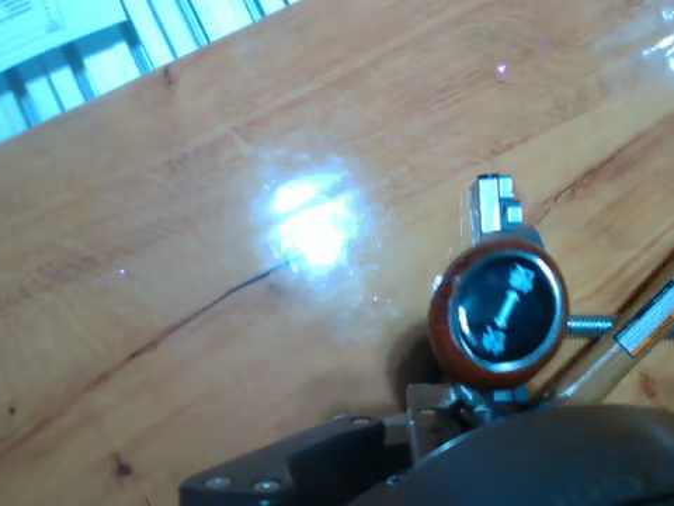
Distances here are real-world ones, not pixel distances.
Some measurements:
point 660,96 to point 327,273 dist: 11 in
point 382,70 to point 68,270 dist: 10 in
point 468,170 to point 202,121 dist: 8 in
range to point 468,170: 18 in
